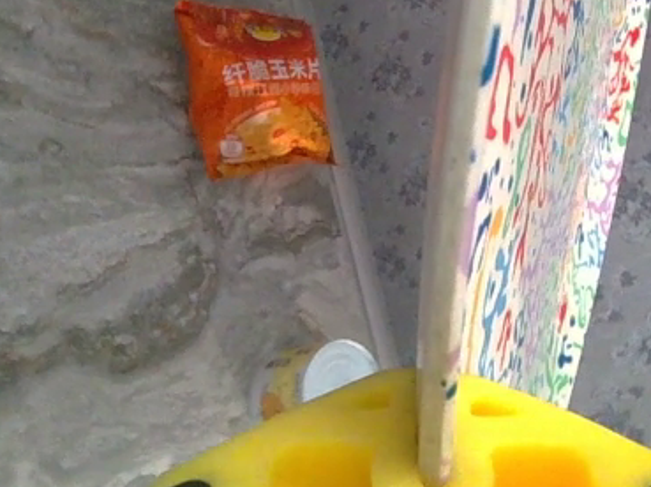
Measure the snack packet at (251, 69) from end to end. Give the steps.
True size ≈ 12.7 cm
Edges: (243, 10), (265, 169)
Apparent size = √((265 − 243)² + (169 − 10)²) = 161 px
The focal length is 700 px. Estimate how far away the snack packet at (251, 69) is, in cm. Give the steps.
Distance = focal length × true size / apparent size = 700 × 12.7 / 161 = 55.2 cm
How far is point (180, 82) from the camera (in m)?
0.528
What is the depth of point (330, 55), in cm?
72.1
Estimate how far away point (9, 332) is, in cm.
39.5
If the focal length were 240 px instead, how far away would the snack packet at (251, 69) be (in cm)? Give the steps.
Distance = focal length × true size / apparent size = 240 × 12.7 / 161 = 18.9 cm
